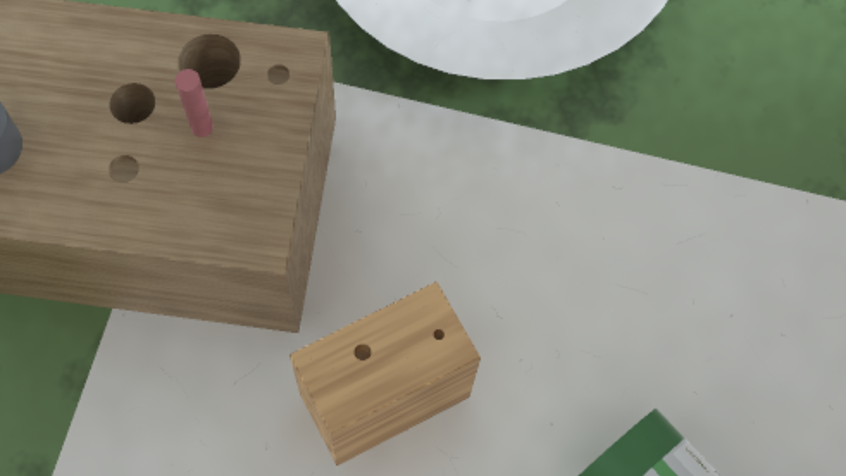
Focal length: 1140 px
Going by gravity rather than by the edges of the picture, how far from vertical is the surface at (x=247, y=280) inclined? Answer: 0°.
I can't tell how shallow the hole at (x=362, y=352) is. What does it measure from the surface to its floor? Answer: 0.9 centimeters.
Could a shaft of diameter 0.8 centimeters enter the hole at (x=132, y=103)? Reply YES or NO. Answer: YES.
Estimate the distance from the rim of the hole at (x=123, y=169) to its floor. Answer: 0.4 centimeters.
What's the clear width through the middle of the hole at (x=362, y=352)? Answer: 0.6 centimeters.
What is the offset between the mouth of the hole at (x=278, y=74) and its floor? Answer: 0.4 centimeters.
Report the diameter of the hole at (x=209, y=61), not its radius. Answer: 2.4 centimeters.
